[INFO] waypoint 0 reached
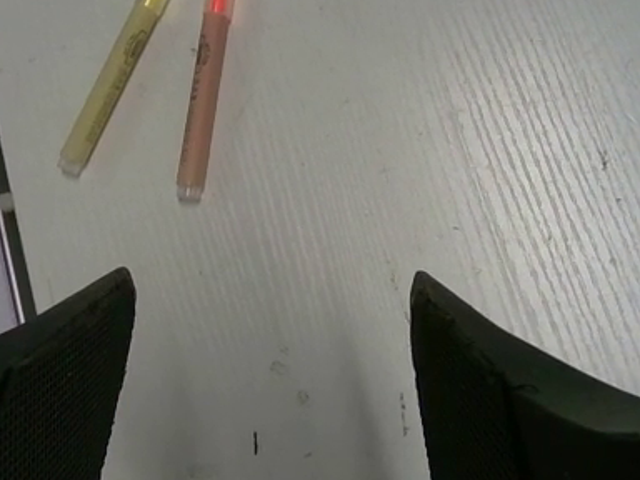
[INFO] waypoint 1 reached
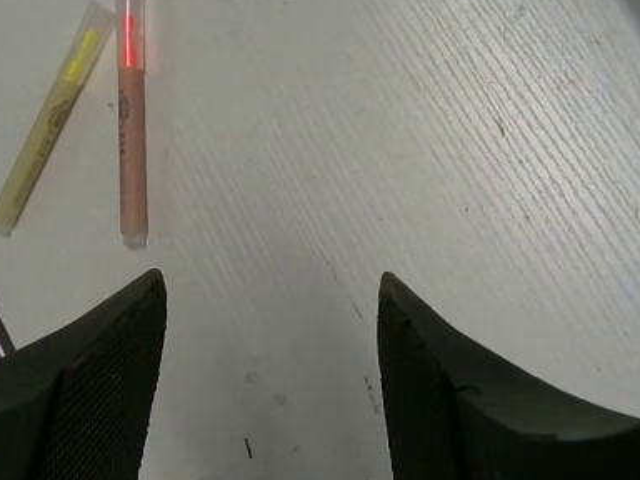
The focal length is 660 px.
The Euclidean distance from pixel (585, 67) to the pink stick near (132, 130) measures 198 mm.
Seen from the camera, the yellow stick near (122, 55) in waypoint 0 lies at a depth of 281 mm.
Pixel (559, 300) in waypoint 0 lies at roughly 254 mm from the camera.
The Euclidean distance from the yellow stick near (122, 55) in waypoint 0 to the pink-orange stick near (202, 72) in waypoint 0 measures 39 mm.
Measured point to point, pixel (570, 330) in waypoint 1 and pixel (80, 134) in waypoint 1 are 236 mm apart.
